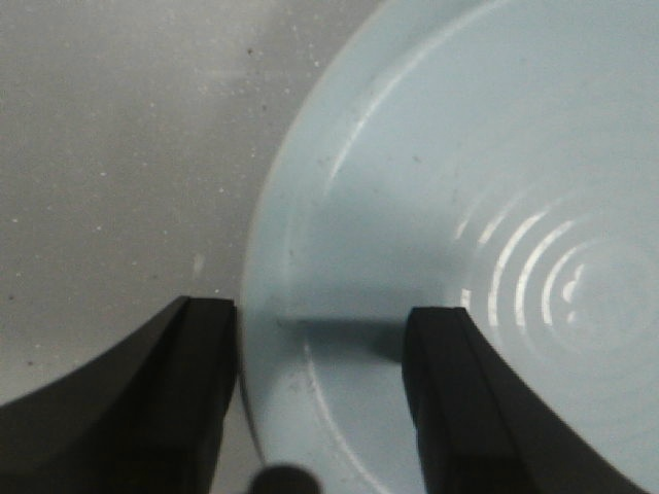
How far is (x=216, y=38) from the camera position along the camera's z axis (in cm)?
11.3

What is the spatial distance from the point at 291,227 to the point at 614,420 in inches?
4.09

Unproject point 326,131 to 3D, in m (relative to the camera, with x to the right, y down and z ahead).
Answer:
(-0.001, -0.022, 0.118)

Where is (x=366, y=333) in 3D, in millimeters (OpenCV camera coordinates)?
(9, 28, 129)

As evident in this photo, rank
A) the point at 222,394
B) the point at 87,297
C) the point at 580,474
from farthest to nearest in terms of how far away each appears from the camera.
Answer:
the point at 87,297
the point at 222,394
the point at 580,474

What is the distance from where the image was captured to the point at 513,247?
0.127 metres

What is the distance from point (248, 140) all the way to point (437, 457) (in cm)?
7.6

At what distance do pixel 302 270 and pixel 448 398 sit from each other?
52mm

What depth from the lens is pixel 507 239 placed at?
4.99 inches

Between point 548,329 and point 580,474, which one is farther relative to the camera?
point 548,329

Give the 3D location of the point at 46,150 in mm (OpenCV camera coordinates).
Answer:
(-64, -17, 115)

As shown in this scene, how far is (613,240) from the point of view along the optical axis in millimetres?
129

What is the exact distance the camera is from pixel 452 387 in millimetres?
87

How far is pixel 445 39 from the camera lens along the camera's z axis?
0.115 meters

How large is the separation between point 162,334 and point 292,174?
4.7cm

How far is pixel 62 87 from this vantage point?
112mm

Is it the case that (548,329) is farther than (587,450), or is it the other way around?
(548,329)

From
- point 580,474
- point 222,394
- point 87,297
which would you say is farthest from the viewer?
point 87,297

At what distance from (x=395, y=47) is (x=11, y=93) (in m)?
0.085

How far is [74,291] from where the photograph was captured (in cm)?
12.2

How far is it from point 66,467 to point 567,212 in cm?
11.7

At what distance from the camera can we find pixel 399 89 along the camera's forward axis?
0.117 m

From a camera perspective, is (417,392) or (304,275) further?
(304,275)
